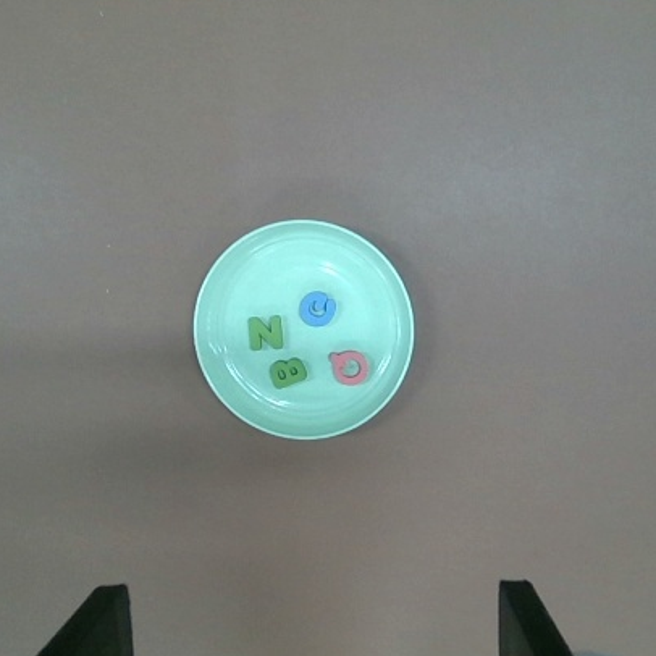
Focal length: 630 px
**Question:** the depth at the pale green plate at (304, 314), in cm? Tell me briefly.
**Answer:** The distance between the lens and the pale green plate at (304, 314) is 58.0 cm.

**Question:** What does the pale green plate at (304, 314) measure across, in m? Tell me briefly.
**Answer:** Side to side, the width of the pale green plate at (304, 314) is about 0.197 m.

